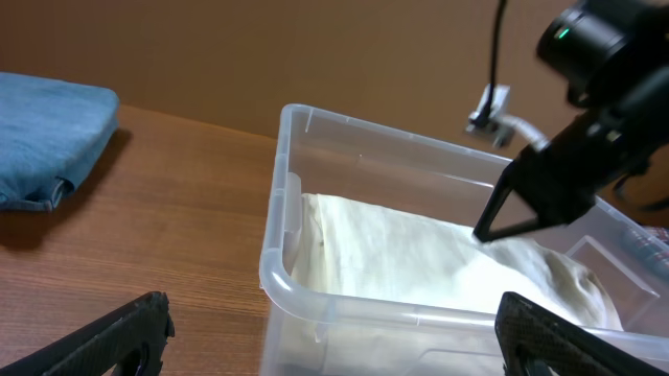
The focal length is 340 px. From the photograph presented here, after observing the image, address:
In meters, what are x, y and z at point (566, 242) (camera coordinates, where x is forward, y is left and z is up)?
(0.425, -0.289, -0.068)

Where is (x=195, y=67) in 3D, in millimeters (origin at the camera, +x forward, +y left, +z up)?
(528, 220, 190)

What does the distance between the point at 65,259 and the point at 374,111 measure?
1.546ft

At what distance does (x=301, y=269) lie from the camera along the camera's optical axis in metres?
0.26

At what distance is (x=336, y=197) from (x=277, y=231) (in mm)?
171

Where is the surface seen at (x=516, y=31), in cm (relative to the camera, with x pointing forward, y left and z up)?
(53.7, -28.8, 25.1)

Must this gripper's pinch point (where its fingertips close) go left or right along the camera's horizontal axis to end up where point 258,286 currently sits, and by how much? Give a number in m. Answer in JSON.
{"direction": "left", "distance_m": 0.072}

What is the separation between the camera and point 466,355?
0.19 m

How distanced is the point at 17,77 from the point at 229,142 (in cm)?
26.2

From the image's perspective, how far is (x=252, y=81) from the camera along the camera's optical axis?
21.60 inches

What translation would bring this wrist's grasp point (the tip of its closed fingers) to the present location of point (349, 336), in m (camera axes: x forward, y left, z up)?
(0.081, -0.008, -0.043)

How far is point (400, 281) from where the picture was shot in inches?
10.67

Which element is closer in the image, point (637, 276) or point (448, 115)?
point (637, 276)

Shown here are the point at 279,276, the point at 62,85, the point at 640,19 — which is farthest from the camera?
the point at 62,85

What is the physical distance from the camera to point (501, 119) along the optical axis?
1.001ft

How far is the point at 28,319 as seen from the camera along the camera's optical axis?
0.769ft

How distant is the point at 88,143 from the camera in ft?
1.19

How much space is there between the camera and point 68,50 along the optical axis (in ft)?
1.64

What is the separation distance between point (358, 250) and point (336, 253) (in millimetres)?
21

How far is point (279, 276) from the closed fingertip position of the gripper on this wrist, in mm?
65

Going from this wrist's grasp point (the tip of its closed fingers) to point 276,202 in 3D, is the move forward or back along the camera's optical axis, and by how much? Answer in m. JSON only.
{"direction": "forward", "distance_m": 0.103}

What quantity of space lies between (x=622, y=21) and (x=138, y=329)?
32.9 cm

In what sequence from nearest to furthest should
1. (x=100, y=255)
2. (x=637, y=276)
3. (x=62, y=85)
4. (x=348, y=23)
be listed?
(x=100, y=255), (x=637, y=276), (x=62, y=85), (x=348, y=23)

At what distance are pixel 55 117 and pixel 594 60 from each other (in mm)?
516

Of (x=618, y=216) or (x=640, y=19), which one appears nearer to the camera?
(x=640, y=19)

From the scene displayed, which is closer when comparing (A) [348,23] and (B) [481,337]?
(B) [481,337]

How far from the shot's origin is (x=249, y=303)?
29.9 centimetres
